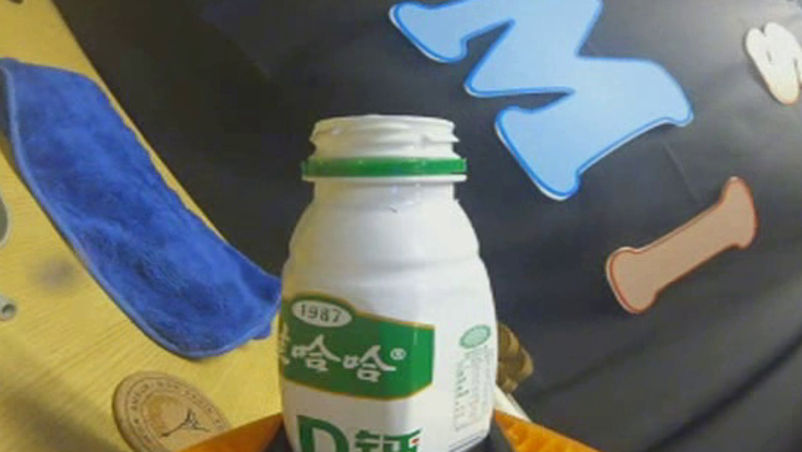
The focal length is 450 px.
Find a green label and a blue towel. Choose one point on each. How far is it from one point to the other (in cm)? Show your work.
Green label: at (351, 354), depth ≈ 10.0 cm
Blue towel: at (116, 197), depth ≈ 31.1 cm
Difference across the image ≈ 21.1 cm
Depth difference = 31.1 - 10.0 = 21.1 cm
Straight-line distance = √(difference across the image² + depth difference²) = √(21.1² + 21.1²) = 29.8 cm
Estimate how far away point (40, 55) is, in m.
0.353
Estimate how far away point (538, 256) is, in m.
0.539
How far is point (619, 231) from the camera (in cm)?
52.7
